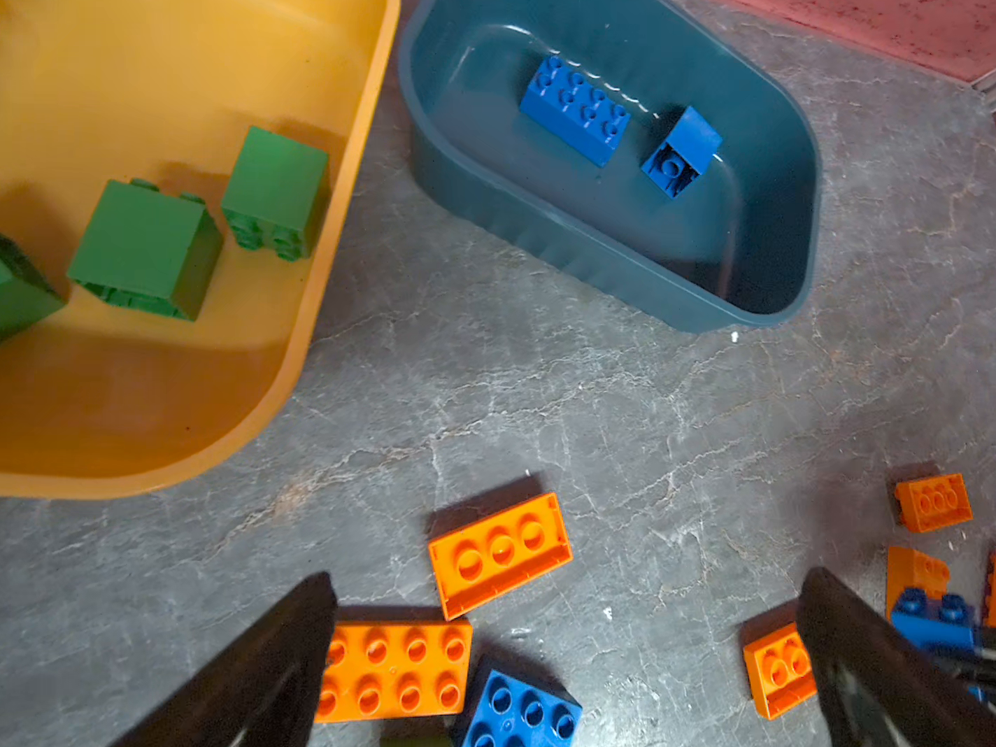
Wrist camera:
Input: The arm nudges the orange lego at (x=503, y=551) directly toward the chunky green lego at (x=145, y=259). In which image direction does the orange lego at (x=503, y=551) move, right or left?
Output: left
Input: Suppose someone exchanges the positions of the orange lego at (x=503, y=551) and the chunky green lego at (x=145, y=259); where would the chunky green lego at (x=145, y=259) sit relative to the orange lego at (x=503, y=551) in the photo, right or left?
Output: right
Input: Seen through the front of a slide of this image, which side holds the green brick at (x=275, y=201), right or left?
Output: left
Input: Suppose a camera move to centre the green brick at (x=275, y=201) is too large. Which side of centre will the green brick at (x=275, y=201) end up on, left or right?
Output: right
